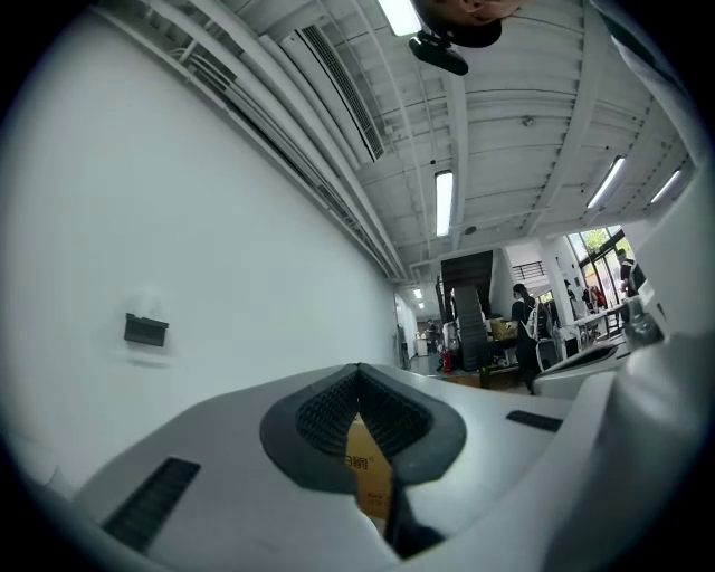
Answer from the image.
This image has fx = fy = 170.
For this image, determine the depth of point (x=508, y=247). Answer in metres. roughly 2.88 meters
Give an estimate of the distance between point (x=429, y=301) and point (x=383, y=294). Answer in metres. roughly 2.04 meters
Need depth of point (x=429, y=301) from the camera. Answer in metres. roughly 4.92 meters
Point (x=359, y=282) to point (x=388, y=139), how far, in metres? roughly 1.89 meters
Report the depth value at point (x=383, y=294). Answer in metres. roughly 3.77 meters
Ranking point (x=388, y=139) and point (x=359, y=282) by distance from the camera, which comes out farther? point (x=359, y=282)
